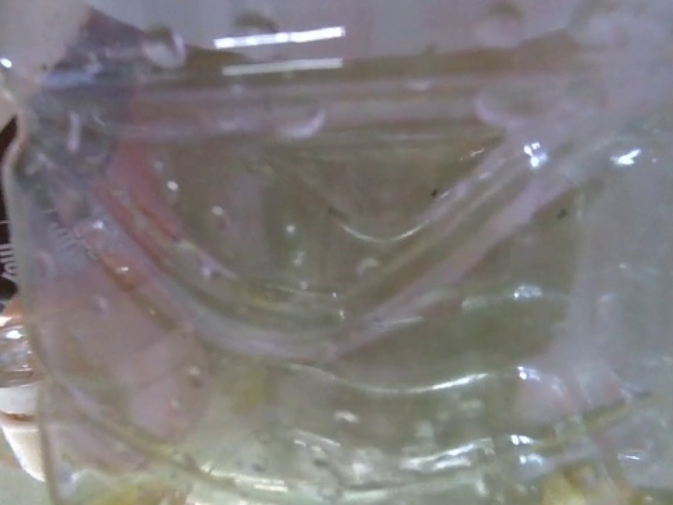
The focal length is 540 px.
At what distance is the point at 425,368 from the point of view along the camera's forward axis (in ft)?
0.304

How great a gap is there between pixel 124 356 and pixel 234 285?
23mm

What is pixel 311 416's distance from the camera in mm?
97

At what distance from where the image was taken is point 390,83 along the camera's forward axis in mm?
91

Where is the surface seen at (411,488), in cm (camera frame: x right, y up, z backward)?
(1.4, -4.2, -9.4)

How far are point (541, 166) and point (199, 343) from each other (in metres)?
0.065

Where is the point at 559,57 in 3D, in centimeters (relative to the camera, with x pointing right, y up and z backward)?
(3.5, 3.0, -8.4)

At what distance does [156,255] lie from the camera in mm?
95

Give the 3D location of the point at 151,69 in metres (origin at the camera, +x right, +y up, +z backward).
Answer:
(-0.030, 0.030, -0.091)

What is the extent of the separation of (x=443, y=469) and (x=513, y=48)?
0.234ft

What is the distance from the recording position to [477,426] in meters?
0.092

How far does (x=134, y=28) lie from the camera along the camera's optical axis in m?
0.090

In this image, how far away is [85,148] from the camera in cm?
9.1

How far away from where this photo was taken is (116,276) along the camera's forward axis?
93 mm

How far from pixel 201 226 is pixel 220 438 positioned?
39 mm

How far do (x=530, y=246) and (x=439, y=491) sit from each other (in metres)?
0.046

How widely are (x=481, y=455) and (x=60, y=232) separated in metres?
0.080

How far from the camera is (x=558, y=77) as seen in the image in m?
0.085
